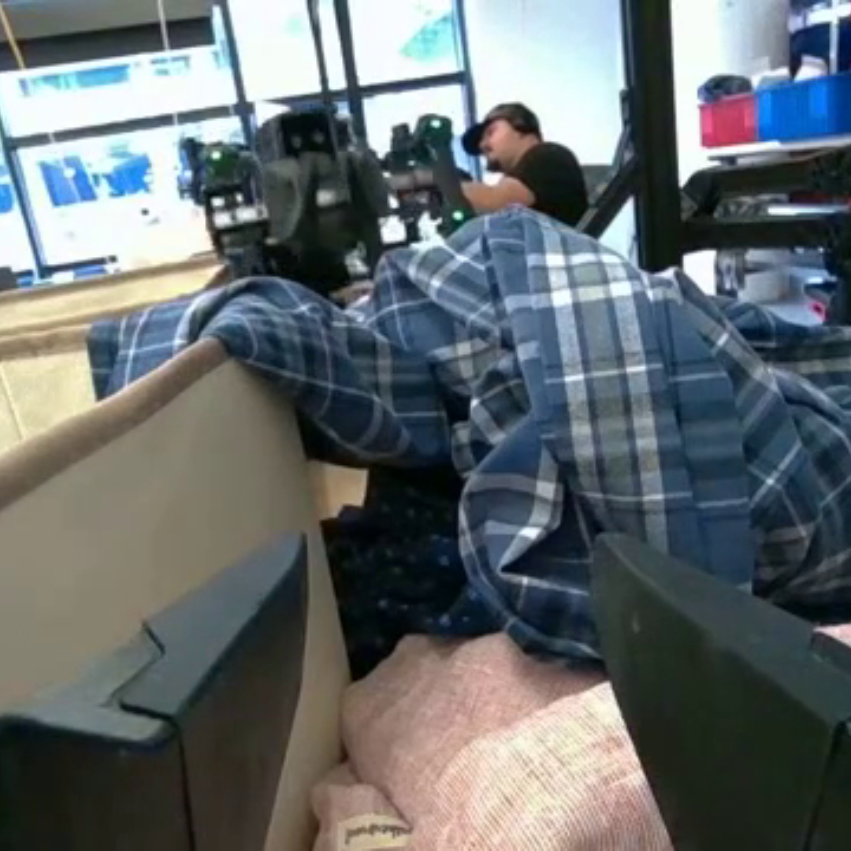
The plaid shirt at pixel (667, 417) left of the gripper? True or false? False
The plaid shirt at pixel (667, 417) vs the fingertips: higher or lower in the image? Higher
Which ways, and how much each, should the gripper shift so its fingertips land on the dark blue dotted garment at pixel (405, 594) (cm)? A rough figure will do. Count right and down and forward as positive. (+0, +13, +20)
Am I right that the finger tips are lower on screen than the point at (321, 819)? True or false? False
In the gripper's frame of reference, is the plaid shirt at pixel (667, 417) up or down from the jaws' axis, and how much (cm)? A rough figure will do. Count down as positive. +3
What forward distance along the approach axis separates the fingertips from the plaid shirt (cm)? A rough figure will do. 17
